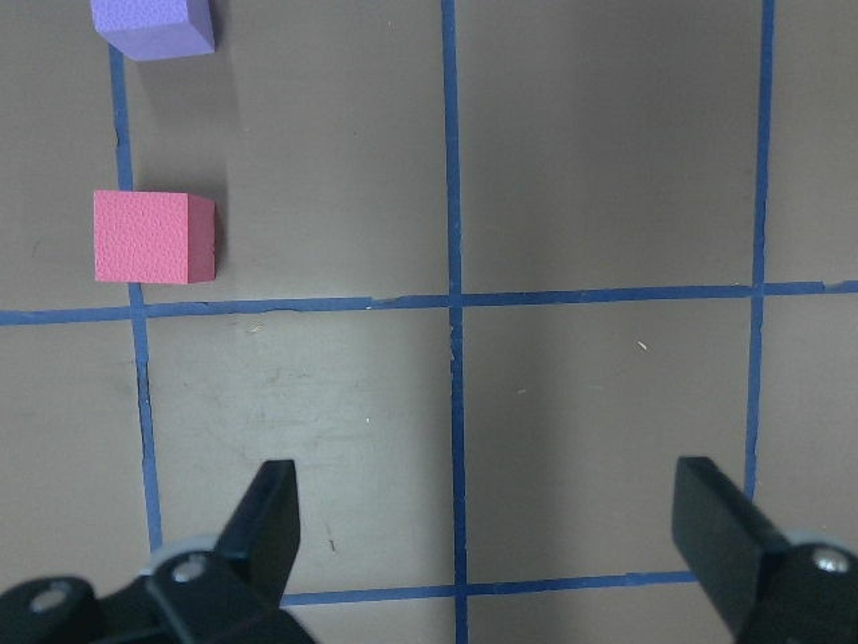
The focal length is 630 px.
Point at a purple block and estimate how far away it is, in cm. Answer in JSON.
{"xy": [153, 26], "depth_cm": 39.1}
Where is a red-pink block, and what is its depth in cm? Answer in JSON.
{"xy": [153, 236], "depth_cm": 40.8}
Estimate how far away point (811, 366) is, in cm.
50.5
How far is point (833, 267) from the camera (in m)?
0.497
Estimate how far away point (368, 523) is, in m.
0.501
